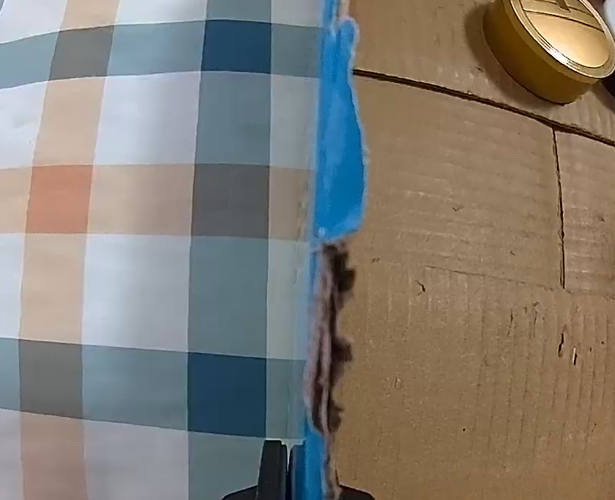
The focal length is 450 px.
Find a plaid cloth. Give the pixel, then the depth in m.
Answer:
(32, 218), 0.166 m

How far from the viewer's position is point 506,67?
192mm

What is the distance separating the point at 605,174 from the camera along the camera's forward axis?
19.4cm

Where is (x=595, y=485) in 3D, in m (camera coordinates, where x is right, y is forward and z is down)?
(0.140, 0.161, 0.104)

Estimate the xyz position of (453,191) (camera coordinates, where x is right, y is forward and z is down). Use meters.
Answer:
(0.060, 0.181, -0.026)

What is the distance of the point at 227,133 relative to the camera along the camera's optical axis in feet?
0.590

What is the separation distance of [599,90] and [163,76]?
221mm

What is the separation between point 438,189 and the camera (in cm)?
18.0

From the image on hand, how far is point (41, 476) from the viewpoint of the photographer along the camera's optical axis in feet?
0.481

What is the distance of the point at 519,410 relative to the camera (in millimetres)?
164

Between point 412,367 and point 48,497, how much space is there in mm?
160

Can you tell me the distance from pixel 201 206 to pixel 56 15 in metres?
0.138

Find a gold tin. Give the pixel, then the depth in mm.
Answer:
[553, 34], 168 mm

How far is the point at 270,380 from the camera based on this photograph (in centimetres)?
16.4

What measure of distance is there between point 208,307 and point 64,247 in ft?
0.217

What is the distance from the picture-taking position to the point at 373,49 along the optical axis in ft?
0.611

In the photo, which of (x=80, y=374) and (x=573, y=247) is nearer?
(x=80, y=374)

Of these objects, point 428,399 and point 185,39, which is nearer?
point 428,399
